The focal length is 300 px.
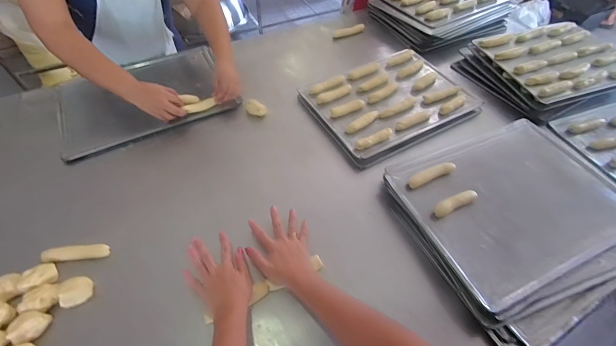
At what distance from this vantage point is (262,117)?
0.859m

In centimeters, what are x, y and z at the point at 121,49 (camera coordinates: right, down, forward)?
(-57.9, -38.5, 93.0)

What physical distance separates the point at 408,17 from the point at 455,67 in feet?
0.866

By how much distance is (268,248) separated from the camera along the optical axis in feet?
1.926

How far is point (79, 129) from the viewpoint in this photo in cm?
81.0

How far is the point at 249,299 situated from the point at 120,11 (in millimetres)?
858

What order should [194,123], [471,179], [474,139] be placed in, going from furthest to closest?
[194,123]
[474,139]
[471,179]

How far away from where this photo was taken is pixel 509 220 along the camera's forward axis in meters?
0.620

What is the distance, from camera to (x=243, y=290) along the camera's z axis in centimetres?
52.0

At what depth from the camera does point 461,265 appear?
0.562 meters

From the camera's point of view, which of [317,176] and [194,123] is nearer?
[317,176]

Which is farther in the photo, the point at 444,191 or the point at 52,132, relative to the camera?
the point at 52,132

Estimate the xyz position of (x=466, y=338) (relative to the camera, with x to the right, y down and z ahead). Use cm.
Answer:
(28.4, 29.6, 53.5)

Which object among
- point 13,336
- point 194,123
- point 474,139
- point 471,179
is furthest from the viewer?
point 194,123

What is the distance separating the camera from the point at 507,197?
65.5cm

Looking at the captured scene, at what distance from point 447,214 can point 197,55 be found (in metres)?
0.930

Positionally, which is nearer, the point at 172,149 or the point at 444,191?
the point at 444,191

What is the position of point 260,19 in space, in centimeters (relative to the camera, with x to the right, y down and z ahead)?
(-42.1, -134.9, 263.3)

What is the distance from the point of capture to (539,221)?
2.023ft

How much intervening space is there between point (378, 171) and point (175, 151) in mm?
544

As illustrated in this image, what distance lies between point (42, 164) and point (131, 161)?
20.8cm

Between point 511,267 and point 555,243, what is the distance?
0.392 ft

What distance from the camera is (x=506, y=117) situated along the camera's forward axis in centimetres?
86.7
